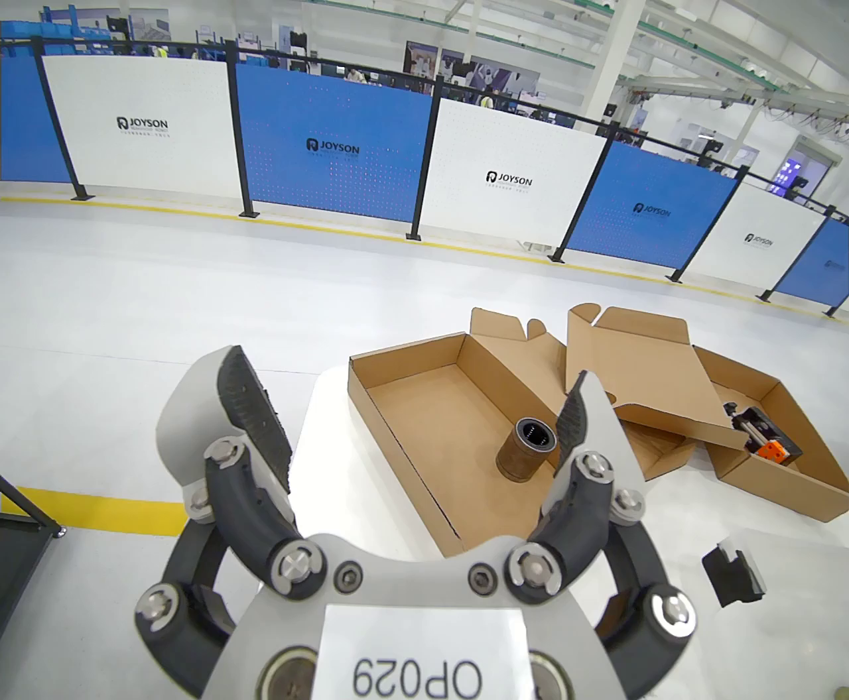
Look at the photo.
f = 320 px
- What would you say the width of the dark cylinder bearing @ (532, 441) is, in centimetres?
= 5.0
